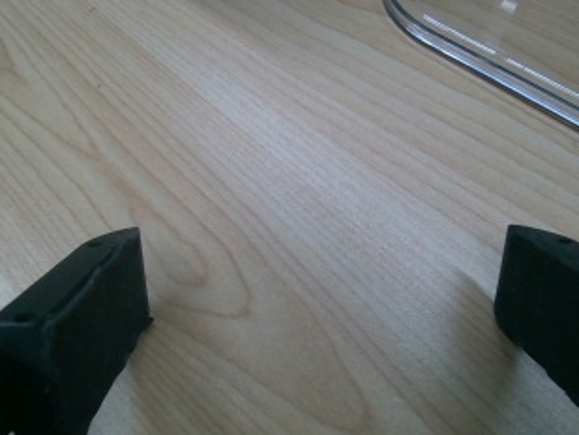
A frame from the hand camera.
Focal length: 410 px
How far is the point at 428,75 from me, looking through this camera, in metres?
about 0.137 m
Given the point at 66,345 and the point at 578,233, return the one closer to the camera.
the point at 66,345
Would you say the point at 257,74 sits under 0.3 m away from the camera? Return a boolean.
true
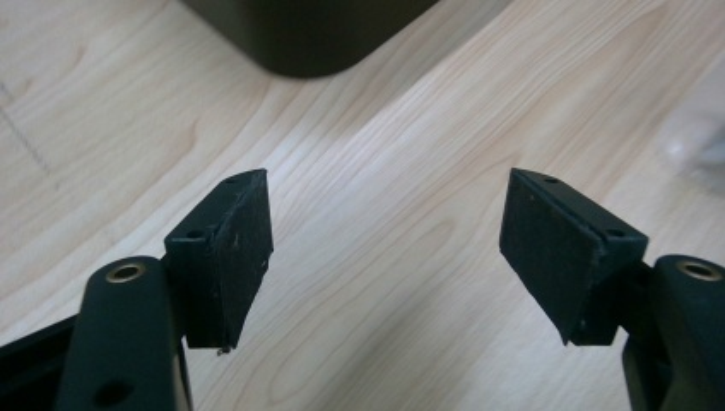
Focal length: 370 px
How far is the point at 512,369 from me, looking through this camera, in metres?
about 0.145 m
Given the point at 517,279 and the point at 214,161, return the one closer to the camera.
the point at 517,279
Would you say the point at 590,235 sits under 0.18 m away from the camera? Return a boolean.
true
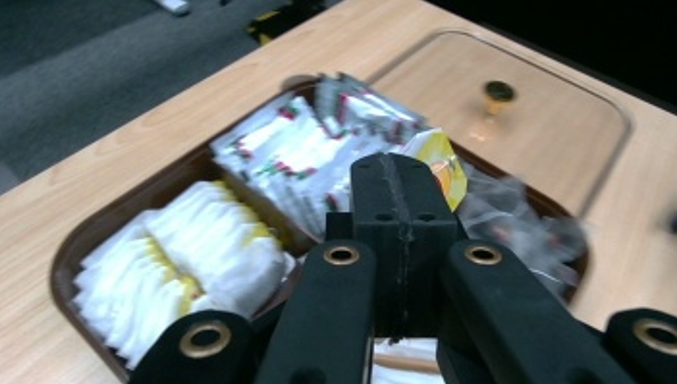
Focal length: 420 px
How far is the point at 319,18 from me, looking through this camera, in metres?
about 0.531 m
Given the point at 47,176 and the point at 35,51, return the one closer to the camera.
the point at 47,176
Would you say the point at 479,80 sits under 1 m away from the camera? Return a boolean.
true
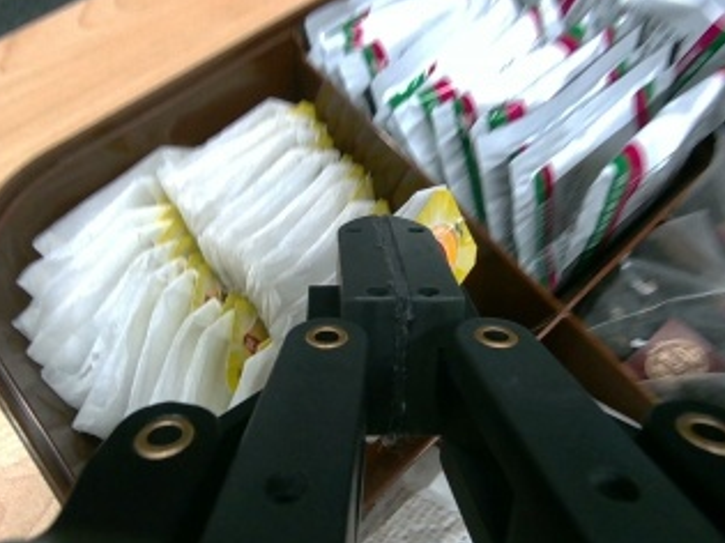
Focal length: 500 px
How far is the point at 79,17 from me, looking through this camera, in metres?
about 0.238 m
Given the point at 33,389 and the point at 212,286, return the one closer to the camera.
the point at 33,389
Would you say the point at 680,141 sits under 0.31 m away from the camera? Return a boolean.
true
